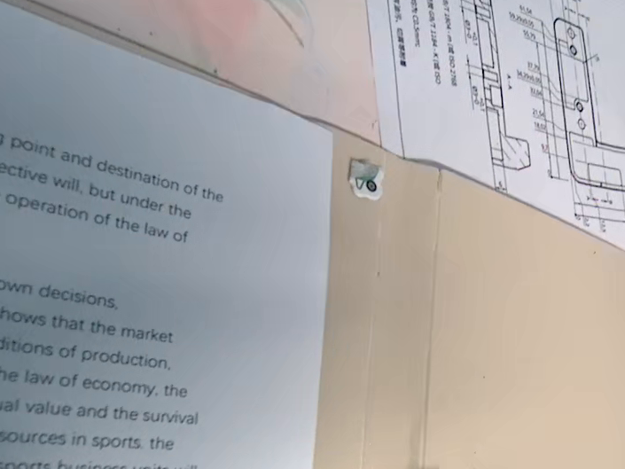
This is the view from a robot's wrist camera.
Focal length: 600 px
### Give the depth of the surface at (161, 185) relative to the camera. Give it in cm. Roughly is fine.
18 cm

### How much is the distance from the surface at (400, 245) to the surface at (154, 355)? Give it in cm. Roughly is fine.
8 cm

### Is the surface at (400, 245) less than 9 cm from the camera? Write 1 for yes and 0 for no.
0

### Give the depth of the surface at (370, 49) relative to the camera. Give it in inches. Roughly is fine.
9 in

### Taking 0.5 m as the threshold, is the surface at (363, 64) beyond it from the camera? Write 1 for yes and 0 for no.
0

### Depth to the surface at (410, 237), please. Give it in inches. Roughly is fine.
8 in

